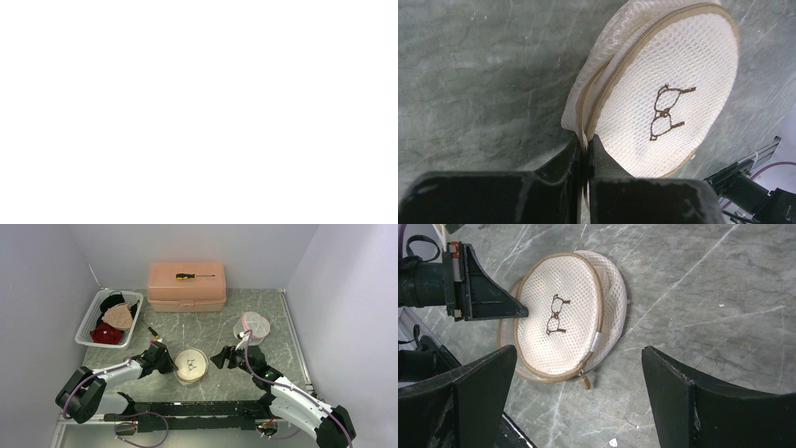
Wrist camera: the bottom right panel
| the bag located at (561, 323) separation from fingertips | 145 millimetres |
